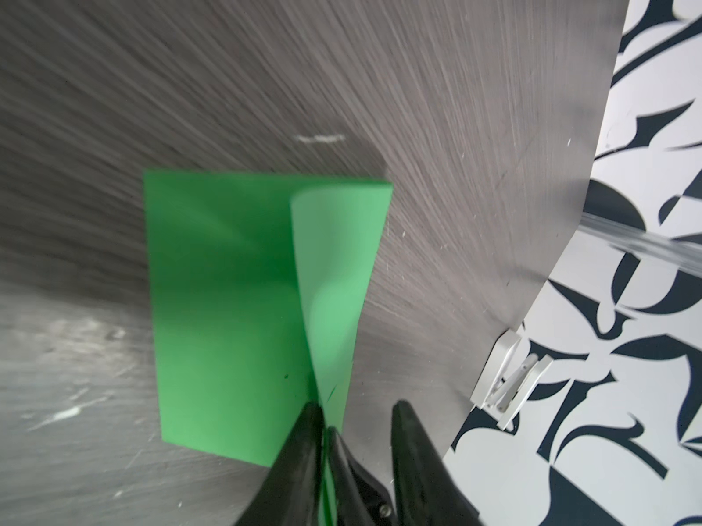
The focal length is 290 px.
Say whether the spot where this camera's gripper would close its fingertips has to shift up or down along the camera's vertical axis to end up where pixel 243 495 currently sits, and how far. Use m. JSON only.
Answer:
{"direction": "down", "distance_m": 0.079}

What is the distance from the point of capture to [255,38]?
82 millimetres

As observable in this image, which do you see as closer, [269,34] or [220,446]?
[269,34]

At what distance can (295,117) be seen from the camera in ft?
0.327

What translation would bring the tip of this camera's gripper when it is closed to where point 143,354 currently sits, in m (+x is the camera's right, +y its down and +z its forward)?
(-0.069, -0.019, 0.003)

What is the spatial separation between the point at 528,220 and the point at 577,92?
132mm

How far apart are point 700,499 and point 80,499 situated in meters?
0.828

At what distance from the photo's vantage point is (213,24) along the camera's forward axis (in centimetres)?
7.4

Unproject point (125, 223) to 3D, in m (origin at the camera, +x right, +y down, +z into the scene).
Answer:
(-0.061, -0.010, 0.080)

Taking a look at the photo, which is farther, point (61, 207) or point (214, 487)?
point (214, 487)

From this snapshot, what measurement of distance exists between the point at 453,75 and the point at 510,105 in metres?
0.082

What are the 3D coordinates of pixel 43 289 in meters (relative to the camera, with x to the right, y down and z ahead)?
(-0.077, 0.006, 0.075)

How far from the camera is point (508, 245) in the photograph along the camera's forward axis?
1.115 feet

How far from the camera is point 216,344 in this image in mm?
113

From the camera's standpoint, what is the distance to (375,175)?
0.454 ft

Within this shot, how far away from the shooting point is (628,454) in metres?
0.546

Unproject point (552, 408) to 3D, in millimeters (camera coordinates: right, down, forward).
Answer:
(425, 286, 623)

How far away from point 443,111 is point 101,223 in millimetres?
153

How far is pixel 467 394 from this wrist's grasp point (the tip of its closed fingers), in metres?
0.532

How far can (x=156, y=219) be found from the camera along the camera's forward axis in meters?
0.084

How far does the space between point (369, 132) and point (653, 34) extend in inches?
17.47

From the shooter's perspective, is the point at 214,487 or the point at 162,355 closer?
the point at 162,355

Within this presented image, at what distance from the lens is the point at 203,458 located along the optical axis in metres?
0.140

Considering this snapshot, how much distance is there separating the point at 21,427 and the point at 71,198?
0.064 m

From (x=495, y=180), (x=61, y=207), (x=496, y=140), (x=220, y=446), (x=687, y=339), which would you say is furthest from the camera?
(x=687, y=339)

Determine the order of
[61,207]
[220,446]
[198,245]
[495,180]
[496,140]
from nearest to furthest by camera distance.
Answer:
1. [61,207]
2. [198,245]
3. [220,446]
4. [496,140]
5. [495,180]

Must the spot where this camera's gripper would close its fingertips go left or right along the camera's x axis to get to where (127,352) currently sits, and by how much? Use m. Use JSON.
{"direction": "left", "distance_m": 0.072}
